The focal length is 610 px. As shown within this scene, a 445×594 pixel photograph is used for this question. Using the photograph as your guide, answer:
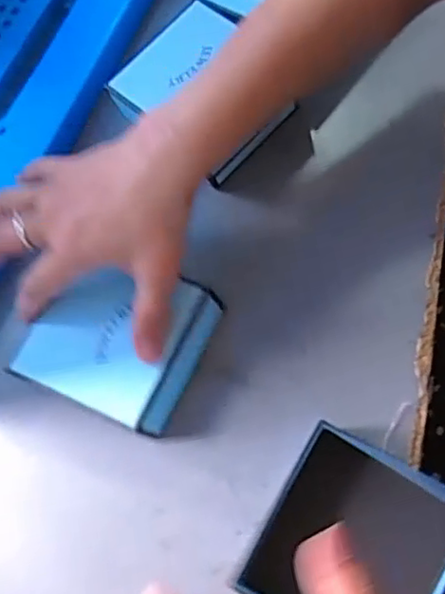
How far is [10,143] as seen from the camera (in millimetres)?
502

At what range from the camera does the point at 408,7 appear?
36.1 centimetres

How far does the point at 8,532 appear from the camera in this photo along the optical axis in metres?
0.419

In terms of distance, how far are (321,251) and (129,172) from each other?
5.83 inches

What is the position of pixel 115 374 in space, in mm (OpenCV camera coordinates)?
(-62, 48, 392)

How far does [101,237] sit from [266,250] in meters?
0.122

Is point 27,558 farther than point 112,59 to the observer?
No

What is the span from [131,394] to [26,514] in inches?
4.42

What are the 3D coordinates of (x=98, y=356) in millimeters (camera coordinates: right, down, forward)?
(-74, 37, 398)

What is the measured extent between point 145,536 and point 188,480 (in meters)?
0.041

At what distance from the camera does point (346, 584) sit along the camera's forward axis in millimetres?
272

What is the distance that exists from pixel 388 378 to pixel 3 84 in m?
0.387

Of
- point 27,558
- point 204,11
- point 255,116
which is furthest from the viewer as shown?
point 204,11

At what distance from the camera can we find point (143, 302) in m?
0.373

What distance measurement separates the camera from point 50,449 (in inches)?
16.85

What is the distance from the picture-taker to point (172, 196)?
0.359 metres

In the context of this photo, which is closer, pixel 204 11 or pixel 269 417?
pixel 269 417

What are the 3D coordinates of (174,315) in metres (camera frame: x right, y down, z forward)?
(-0.027, 0.011, 0.386)

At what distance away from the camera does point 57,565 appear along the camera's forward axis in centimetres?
40.2

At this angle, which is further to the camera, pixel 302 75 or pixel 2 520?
pixel 2 520

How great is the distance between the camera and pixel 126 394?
1.266 feet

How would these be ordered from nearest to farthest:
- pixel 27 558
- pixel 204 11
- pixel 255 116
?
pixel 255 116 < pixel 27 558 < pixel 204 11

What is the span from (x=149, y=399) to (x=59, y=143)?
0.804ft
